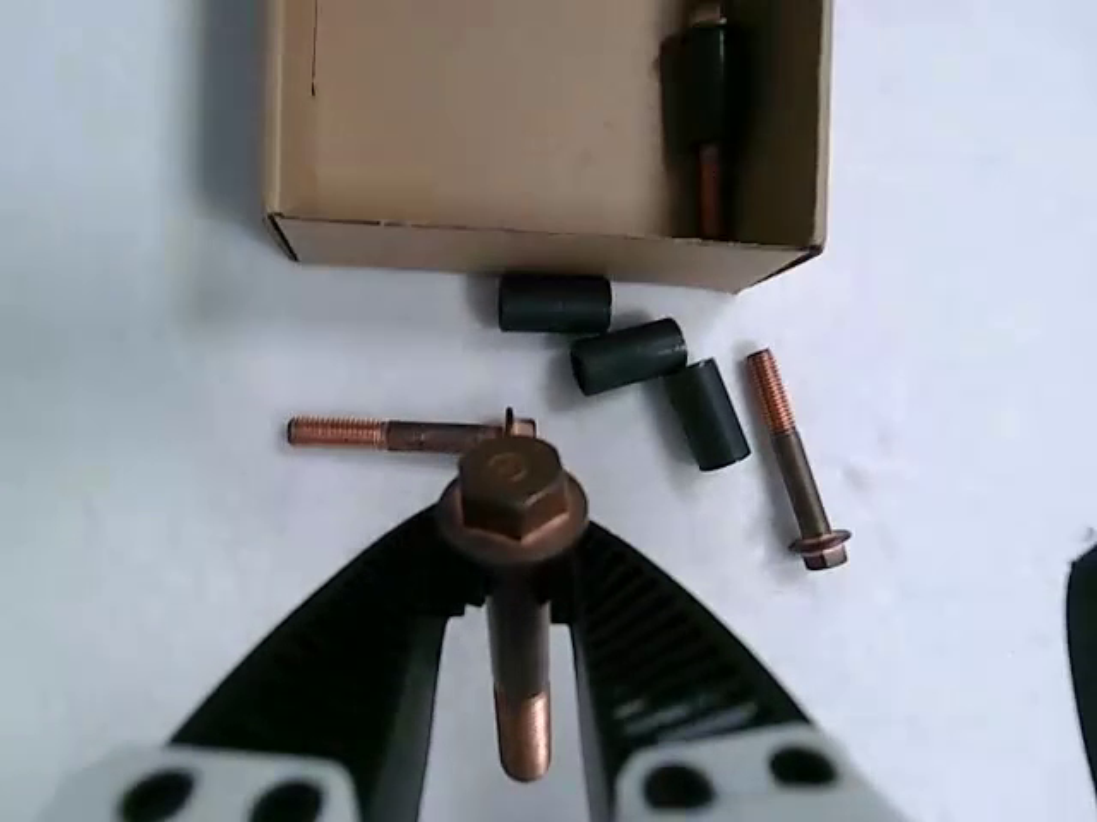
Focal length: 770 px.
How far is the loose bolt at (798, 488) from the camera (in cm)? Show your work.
Actual span ≈ 7.5 cm
Edges: (745, 362), (833, 568)
Span in pixels = √((833 - 745)² + (568 - 362)²) = 224 px
Depth = focal length × actual span / span in pixels = 770 × 7.5 / 224 = 25.8 cm
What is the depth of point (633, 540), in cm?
25.9
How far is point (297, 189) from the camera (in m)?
0.221
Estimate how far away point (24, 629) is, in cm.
22.8
